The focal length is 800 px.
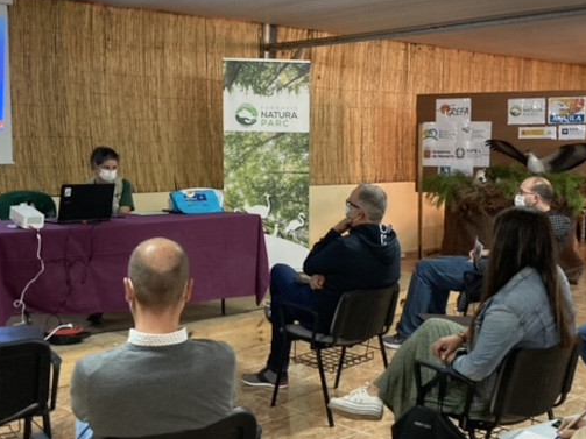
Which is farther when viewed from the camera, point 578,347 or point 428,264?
point 428,264

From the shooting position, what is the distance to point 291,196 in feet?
24.5

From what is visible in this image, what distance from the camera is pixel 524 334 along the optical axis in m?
2.82

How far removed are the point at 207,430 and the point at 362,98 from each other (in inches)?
310

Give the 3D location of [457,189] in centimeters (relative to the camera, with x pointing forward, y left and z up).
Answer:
(819, -169, 31)

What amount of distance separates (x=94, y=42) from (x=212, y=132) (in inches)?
59.9

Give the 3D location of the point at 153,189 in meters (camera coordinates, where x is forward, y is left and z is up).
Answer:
(7.54, 1.32, 0.29)

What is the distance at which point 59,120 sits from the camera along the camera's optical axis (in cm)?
685

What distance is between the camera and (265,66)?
7.30 m

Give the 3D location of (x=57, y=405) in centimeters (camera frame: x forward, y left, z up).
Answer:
(430, 127, -100)

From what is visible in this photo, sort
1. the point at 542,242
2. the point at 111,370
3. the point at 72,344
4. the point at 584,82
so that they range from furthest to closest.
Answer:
1. the point at 584,82
2. the point at 72,344
3. the point at 542,242
4. the point at 111,370

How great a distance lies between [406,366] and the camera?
10.3 feet

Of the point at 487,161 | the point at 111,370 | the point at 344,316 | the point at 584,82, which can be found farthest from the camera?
the point at 584,82

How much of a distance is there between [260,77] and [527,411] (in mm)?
4914

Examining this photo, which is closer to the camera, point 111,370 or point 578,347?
point 111,370

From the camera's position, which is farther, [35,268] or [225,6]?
[225,6]

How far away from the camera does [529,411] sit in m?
2.95

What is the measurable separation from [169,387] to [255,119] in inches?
217

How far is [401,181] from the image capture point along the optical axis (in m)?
10.0

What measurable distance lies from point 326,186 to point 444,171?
1.33 m

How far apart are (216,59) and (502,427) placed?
5.24 meters

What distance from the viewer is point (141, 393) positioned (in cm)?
192

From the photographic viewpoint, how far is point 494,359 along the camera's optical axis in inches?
109
